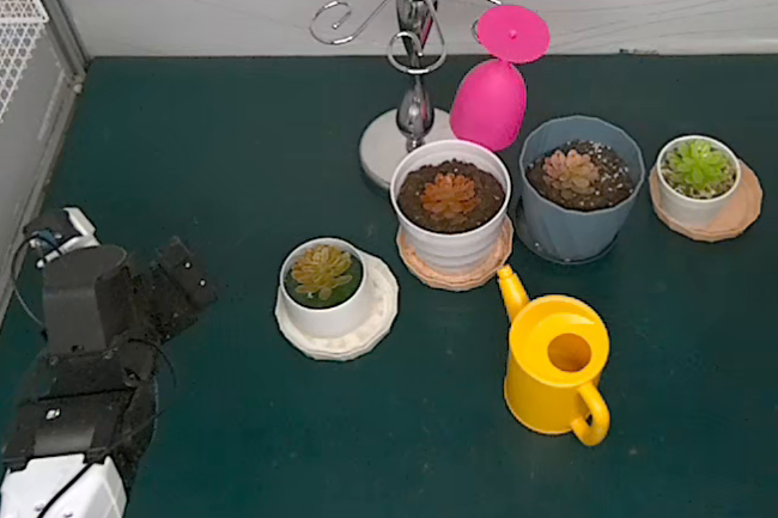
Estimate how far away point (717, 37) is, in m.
1.253
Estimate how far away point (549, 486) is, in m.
0.866
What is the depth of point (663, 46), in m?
1.258
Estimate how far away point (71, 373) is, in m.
0.612
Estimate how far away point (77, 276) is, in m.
0.612
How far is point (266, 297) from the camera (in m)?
0.957
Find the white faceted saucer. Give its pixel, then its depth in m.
(382, 312), 0.981 m
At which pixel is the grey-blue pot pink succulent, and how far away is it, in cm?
(577, 176), 98.0 cm
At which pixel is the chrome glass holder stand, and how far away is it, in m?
(418, 46), 0.952 m
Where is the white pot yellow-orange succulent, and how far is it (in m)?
(326, 282), 0.921 m
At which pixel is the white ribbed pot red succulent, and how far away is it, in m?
(451, 195), 0.958 m
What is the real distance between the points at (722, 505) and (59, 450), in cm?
61.3
